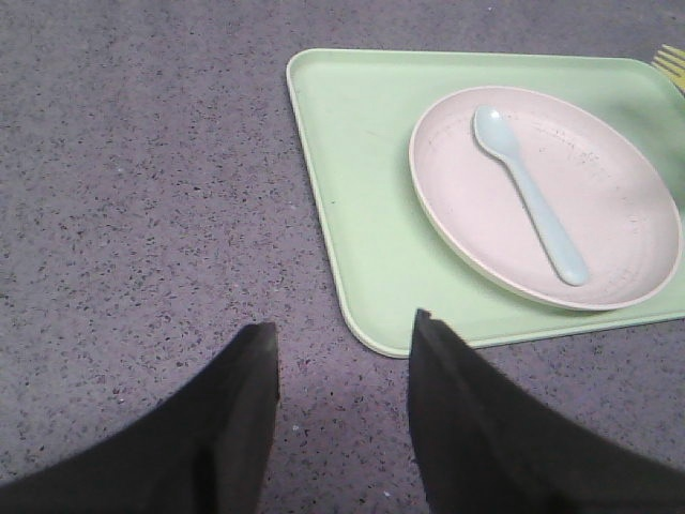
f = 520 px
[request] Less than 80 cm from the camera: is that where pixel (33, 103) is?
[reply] Yes
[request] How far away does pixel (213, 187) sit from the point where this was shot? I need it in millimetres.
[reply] 344 mm
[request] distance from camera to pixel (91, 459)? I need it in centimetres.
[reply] 6.6 cm
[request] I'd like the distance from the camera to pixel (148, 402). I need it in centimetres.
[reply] 25.9 cm
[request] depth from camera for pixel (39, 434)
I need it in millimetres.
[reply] 242 mm
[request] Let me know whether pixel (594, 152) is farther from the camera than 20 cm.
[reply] Yes
